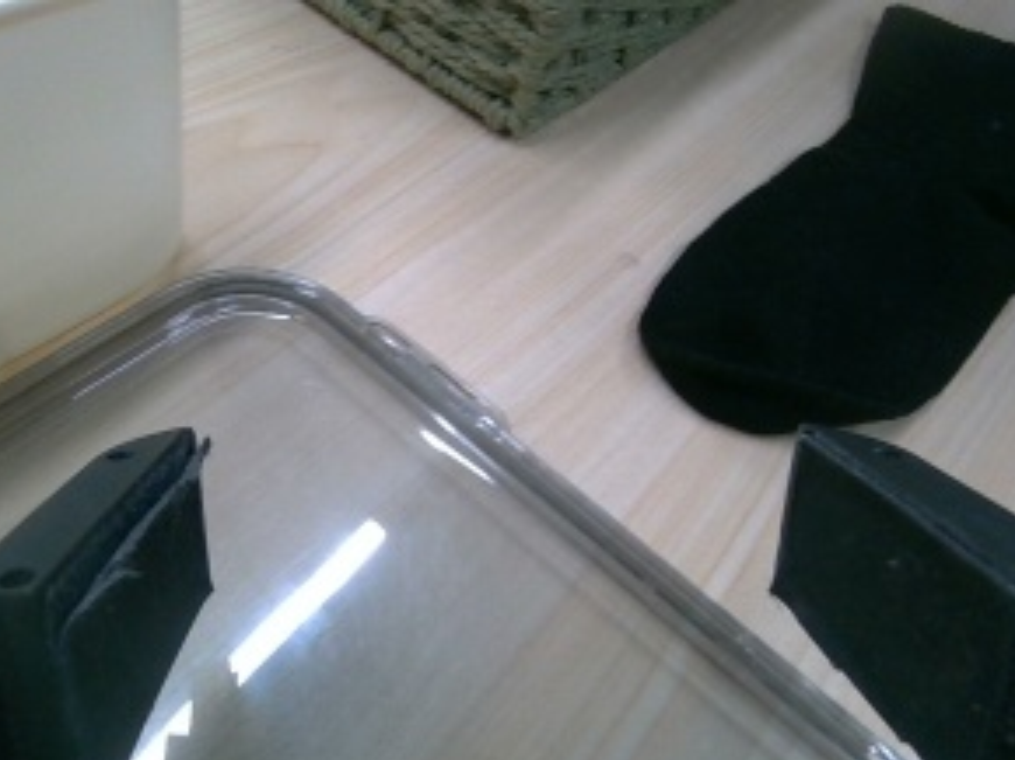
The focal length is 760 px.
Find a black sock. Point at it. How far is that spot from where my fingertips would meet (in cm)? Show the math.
Where the fingertips would meet: at (490, 464), depth ≈ 11.2 cm
Black sock: at (887, 246), depth ≈ 22.7 cm
Forward = object depth - fingertip depth = 22.7 - 11.2 = 11.5 cm
Right of the fingertips ≈ 13.1 cm
Down from the fingertips ≈ -5.9 cm
Total distance = √(forward² + right² + down²) = √(11.5² + 13.1² + (-5.9)²) = 18.4 cm
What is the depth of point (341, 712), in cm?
13.4
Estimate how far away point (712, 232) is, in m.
0.22
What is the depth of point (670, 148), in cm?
24.5
